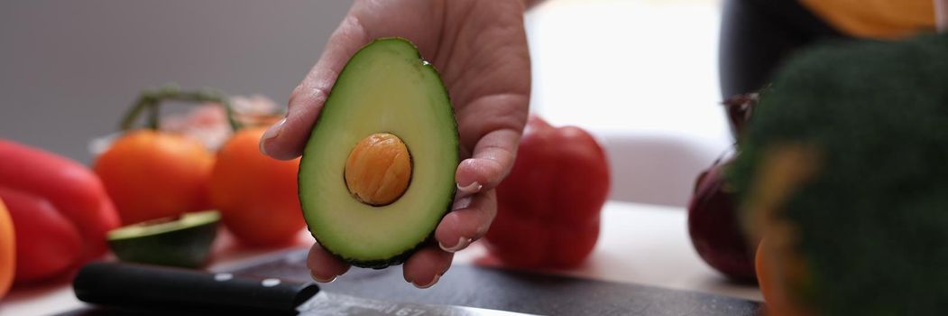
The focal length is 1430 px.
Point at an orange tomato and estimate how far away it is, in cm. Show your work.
Location: (155, 174)
Edges: (96, 172), (209, 175)
Apparent span = √((209 − 96)² + (175 − 172)²) = 113 px
Real span ≈ 7.4 cm
Depth = focal length × real span ÷ apparent span = 1430 × 7.4 ÷ 113 = 93.6 cm
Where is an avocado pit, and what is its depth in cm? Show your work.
Location: (378, 169)
Edges: (365, 203), (392, 134)
Apparent span = √((392 − 365)² + (203 − 134)²) = 74 px
Real span ≈ 3.2 cm
Depth = focal length × real span ÷ apparent span = 1430 × 3.2 ÷ 74 = 61.8 cm
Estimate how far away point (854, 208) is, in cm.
46.8
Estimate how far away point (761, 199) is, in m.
0.481
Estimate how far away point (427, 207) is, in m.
0.622
